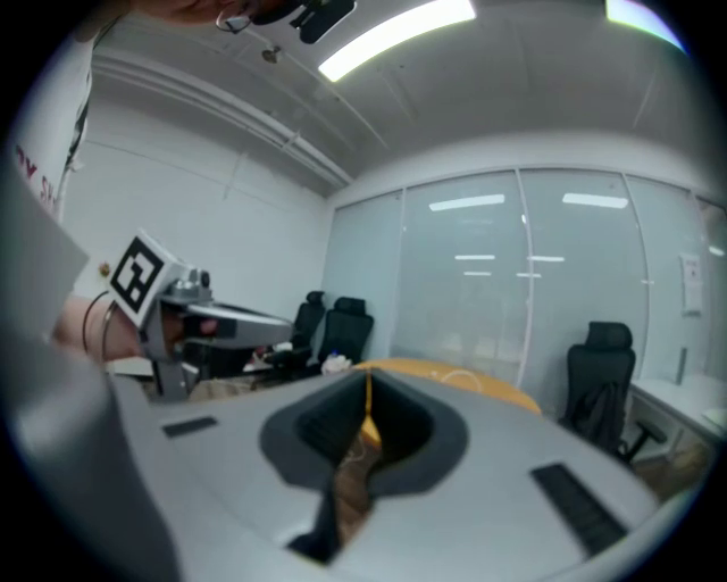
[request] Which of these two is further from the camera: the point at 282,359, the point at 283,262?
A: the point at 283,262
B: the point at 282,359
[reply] A
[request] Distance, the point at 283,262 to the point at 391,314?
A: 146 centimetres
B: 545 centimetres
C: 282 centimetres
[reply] A
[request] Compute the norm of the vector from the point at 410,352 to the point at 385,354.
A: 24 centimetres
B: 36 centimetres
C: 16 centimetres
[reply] A
